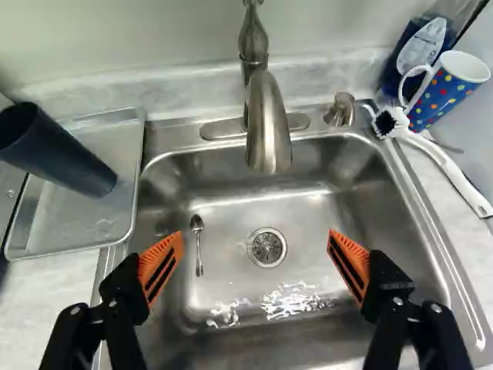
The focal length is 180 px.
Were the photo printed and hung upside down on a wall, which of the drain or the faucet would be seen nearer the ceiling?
the drain

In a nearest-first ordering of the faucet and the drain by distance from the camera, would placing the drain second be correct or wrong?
correct

